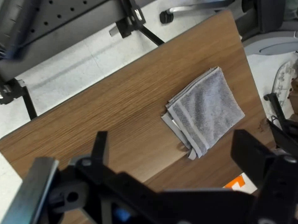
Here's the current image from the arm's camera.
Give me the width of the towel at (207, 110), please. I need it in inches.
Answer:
7.7 in
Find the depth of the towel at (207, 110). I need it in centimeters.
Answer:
61.6 cm
